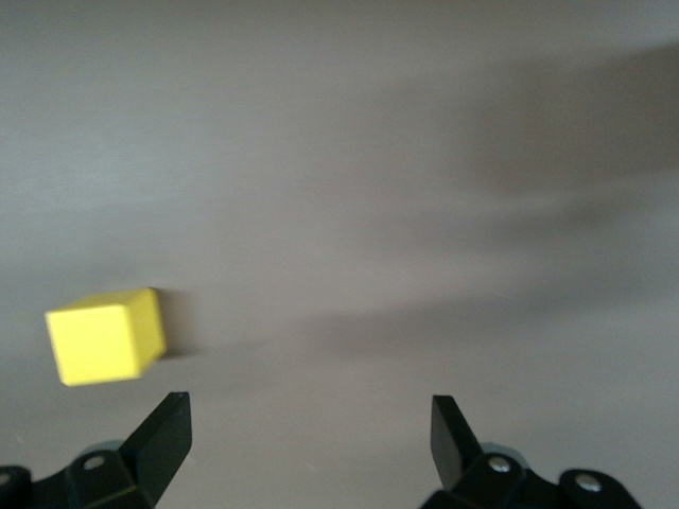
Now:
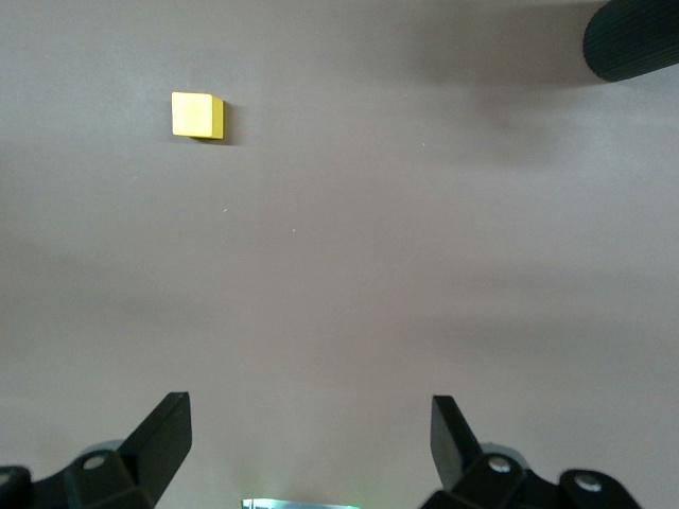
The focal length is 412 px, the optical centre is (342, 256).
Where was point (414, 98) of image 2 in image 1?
[474, 229]
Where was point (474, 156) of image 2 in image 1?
[581, 301]
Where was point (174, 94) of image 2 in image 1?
[54, 318]
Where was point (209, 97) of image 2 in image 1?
[121, 308]
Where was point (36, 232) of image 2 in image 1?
out of view
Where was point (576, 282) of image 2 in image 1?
out of view
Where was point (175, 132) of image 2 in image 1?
[68, 379]
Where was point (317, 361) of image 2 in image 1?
out of view
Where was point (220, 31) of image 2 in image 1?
[128, 175]
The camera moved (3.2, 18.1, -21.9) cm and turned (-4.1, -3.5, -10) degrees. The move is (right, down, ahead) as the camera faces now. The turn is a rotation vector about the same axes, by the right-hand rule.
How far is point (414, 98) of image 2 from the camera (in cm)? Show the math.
In image 1: (474, 229)
Lens distortion: small
Corrected for the turn = (474, 229) rotated by (4.1, 3.5, 10) degrees = (508, 225)
Parallax in y = 225 − 98 = 127 px
Pixels from centre = 225 − 256 = -31 px
Depth = (focal length × move down − pixels from centre × move ahead) ÷ parallax = (412 × 18.1 − (-31) × (-21.9)) ÷ 127 = (7457.2 − 678.9) ÷ 127 = 6778.3 ÷ 127 = 53.4 cm
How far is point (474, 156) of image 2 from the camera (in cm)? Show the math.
In image 1: (581, 301)
Lens distortion: small
Corrected for the turn = (581, 301) rotated by (4.1, 3.5, 10) degrees = (604, 317)
Parallax in y = 317 − 156 = 161 px
Pixels from centre = 317 − 256 = 61 px
Depth = (focal length × move down − pixels from centre × move ahead) ÷ parallax = (412 × 18.1 − 61 × (-21.9)) ÷ 161 = (7457.2 − (-1335.9)) ÷ 161 = 8793.1 ÷ 161 = 54.6 cm
